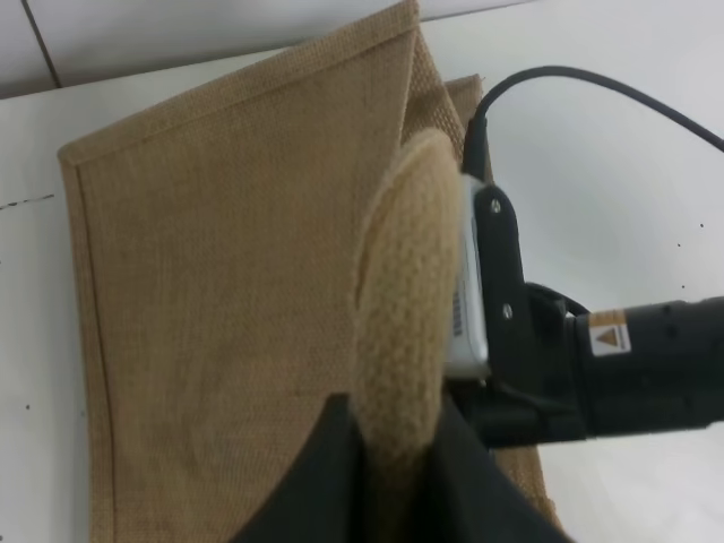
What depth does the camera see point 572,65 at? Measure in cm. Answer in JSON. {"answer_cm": 48.3}
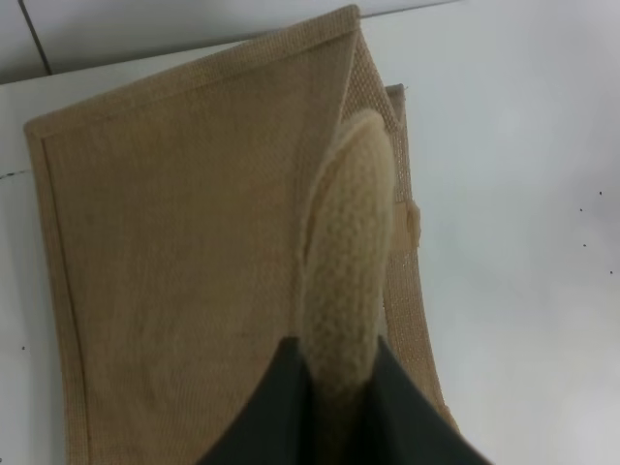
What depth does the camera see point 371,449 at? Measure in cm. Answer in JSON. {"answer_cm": 9.5}
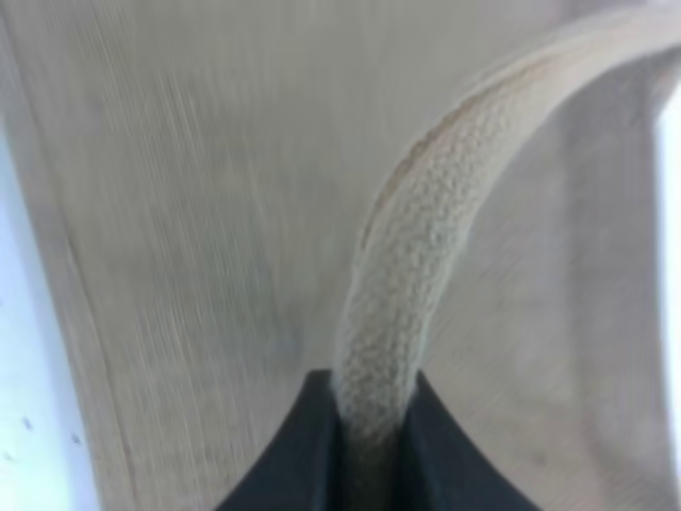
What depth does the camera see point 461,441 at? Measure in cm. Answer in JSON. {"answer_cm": 9.4}
